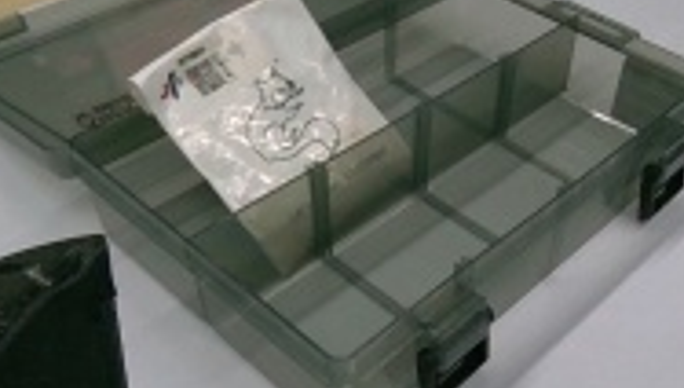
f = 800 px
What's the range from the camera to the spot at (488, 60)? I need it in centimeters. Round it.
38
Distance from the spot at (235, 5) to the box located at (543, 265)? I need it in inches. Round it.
9
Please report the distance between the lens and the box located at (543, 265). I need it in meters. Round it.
0.26
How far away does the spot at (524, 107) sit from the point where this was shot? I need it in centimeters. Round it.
33
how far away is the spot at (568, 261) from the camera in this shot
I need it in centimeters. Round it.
28
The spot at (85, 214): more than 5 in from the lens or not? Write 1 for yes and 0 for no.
1
